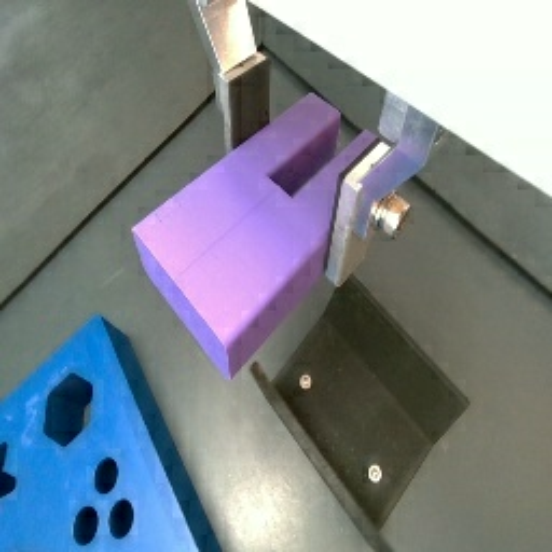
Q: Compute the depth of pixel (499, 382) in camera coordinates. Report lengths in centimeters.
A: 28.2 centimeters
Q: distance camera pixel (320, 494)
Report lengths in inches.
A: 10.7 inches
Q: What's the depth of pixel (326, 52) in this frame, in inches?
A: 15.1 inches
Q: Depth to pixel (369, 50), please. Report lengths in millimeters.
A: 76 millimeters
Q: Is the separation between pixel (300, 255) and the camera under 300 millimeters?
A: yep
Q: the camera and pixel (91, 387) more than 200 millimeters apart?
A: yep
